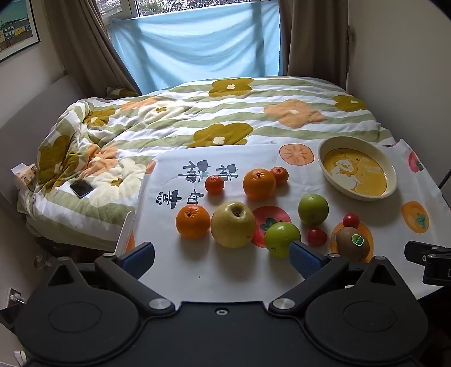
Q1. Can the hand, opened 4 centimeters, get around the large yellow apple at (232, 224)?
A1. no

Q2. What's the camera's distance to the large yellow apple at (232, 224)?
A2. about 30.1 centimeters

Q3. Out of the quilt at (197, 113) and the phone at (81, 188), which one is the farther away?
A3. the quilt

